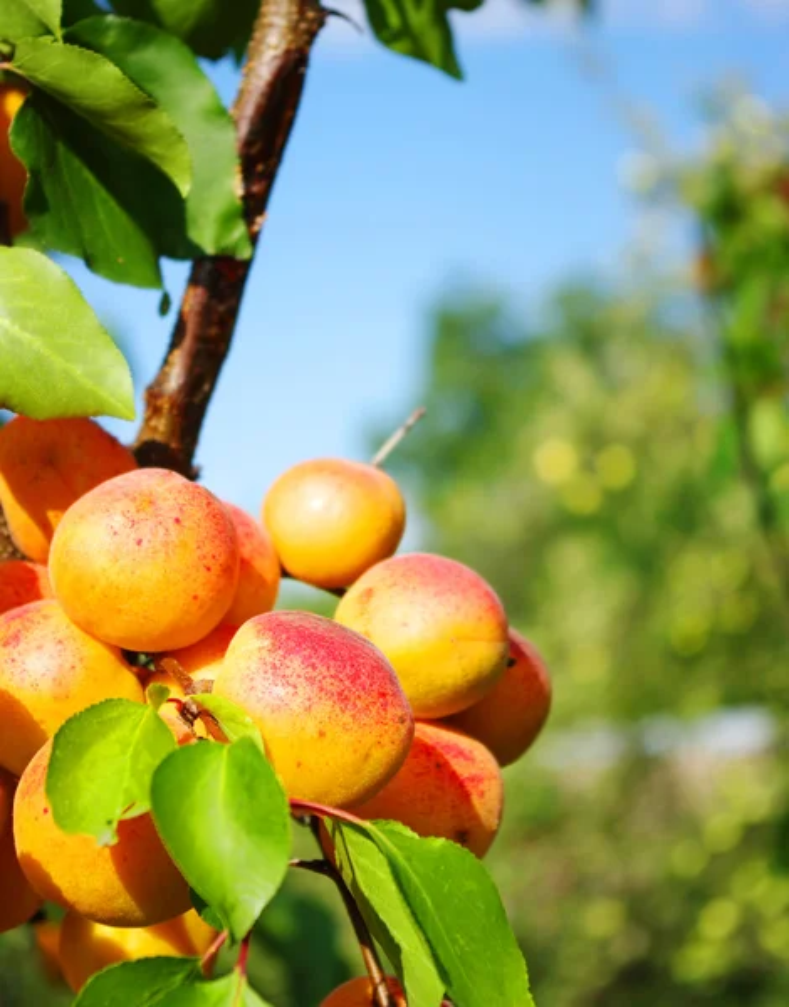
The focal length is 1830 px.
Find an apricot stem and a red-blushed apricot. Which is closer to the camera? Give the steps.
Apricot stem: pixel (397, 437), depth ≈ 49.4 cm
Red-blushed apricot: pixel (319, 705), depth ≈ 36.9 cm
Comparison: 36.9 < 49.4
Closer to the camera: red-blushed apricot
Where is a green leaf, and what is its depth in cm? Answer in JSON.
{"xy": [188, 118], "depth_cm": 45.7}
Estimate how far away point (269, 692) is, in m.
0.369
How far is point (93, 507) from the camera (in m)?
0.399
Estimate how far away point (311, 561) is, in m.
0.460
